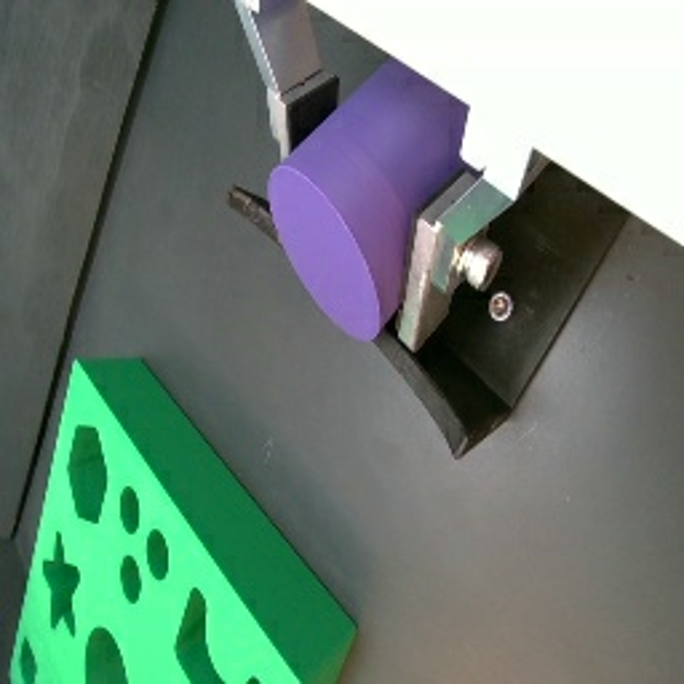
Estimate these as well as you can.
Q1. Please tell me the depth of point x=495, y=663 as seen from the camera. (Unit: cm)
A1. About 18.7 cm from the camera.

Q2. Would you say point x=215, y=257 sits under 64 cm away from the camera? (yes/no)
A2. Yes.

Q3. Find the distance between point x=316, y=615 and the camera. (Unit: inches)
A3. Close to 8.6 in.

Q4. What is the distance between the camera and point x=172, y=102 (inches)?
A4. Looks like 12.3 in.

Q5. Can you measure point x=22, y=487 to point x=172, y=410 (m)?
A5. Estimated: 0.264 m.

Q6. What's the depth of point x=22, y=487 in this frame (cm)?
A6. Close to 43.5 cm.

